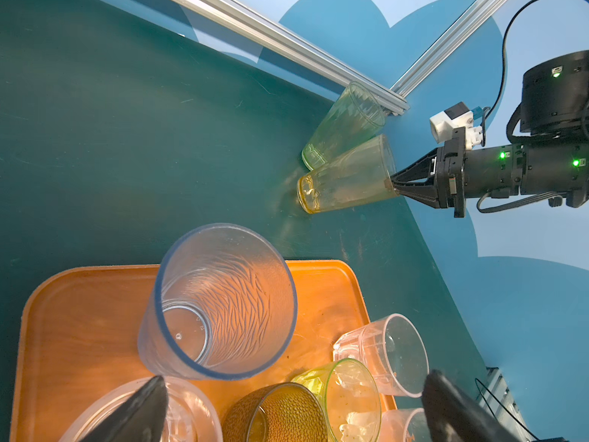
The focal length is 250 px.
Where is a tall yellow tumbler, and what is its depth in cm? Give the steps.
Location: (345, 181)
Endpoints: (297, 188), (390, 165)
Apparent size = √((390 - 297)² + (188 - 165)²) = 96 px
Actual size ≈ 14.9 cm
Depth = focal length × actual size / apparent size = 250 × 14.9 / 96 = 38.8 cm
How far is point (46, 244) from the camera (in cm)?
21.0
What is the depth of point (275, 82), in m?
0.526
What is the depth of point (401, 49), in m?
0.626
